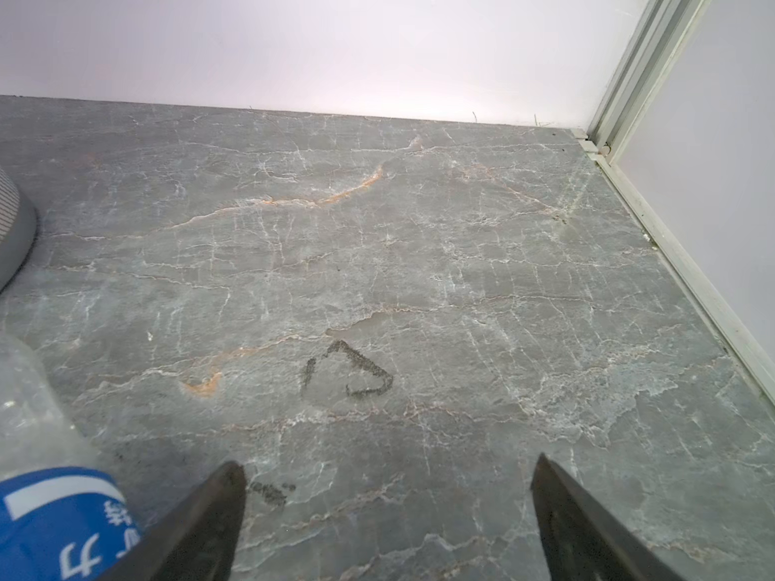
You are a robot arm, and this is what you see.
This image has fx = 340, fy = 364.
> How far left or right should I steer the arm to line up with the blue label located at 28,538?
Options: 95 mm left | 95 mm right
95 mm left
